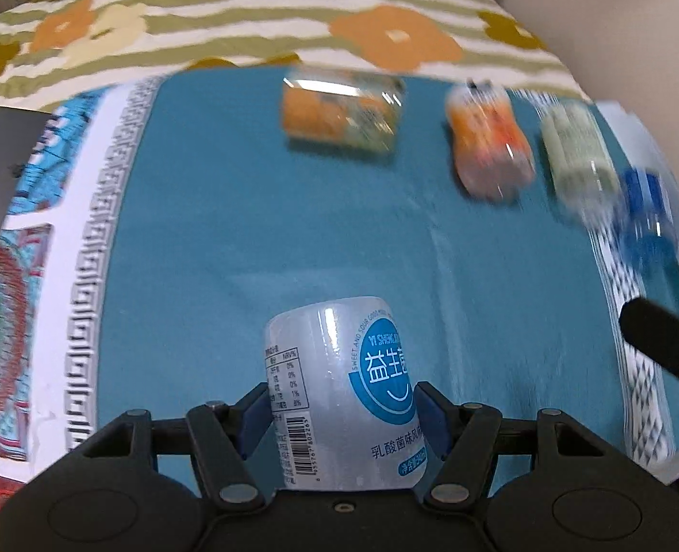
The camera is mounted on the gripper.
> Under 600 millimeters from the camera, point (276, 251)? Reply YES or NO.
YES
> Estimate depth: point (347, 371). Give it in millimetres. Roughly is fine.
about 119 millimeters
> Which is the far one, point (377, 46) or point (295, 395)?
point (377, 46)
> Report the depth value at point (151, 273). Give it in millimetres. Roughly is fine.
about 217 millimeters
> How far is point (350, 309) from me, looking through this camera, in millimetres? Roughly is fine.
about 128 millimeters
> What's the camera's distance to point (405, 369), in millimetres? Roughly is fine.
about 131 millimeters
